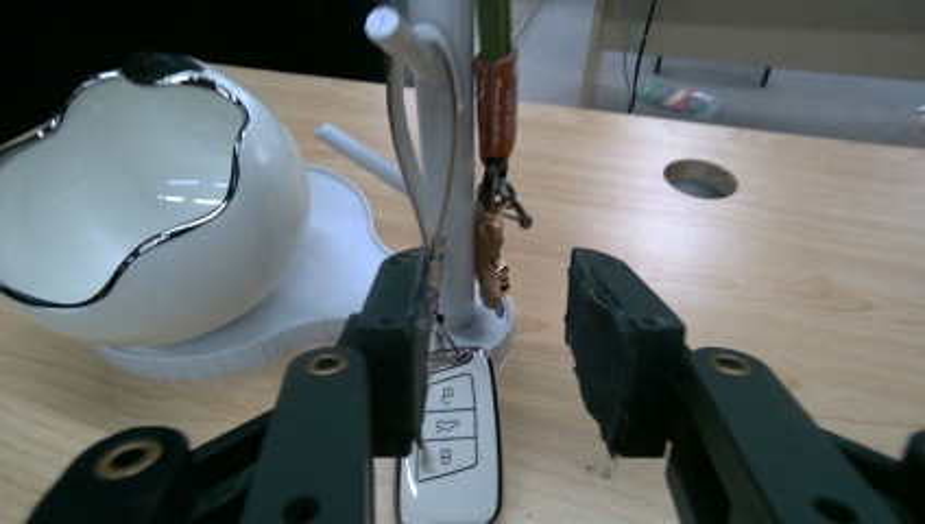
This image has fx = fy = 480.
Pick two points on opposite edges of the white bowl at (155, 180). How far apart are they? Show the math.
Actual size ~ 12.1 cm
Edges: (153, 55), (153, 343)
Size in the image = 343 - 55 = 288 px
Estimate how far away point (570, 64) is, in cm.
210.4
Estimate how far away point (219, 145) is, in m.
0.242
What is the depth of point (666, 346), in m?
0.072
